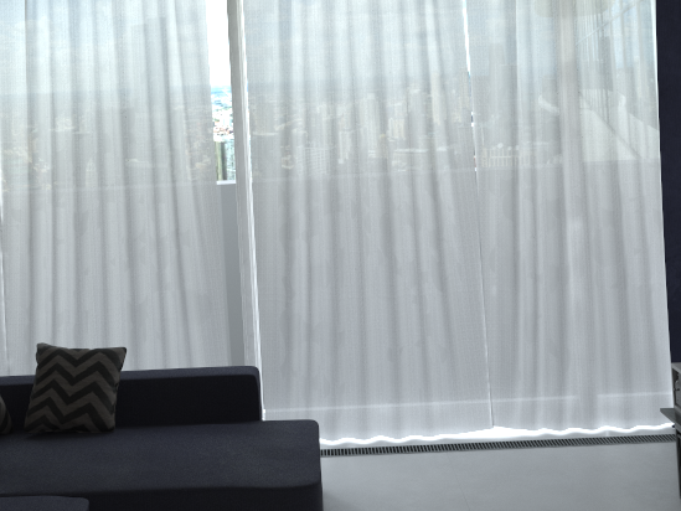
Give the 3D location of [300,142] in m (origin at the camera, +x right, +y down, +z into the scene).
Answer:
(-0.20, -0.57, 5.49)

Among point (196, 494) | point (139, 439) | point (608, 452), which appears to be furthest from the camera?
point (608, 452)

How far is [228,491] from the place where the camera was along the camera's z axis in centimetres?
419

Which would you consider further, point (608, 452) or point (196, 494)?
point (608, 452)

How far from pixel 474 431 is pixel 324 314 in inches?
36.5

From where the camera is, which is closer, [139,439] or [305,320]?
[139,439]

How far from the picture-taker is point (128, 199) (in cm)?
548

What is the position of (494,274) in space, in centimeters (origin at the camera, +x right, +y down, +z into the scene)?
(76, 9, 560)

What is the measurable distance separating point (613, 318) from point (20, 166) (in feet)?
10.1

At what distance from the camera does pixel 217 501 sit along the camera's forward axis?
4.19m

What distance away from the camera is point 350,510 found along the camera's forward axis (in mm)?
4764

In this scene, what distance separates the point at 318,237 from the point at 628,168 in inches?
62.2

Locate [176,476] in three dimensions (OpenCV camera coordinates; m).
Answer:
(-0.62, 0.82, 4.27)

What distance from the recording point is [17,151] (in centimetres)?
550

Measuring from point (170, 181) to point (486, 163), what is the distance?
62.3 inches

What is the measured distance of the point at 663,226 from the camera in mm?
5562

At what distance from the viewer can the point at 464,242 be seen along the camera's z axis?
5.55 meters

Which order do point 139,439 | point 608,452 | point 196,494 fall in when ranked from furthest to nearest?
point 608,452
point 139,439
point 196,494

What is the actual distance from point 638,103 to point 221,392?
2476 millimetres

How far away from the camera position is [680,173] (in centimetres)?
553

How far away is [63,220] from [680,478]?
3077mm

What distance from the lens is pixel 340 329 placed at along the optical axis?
5571 millimetres
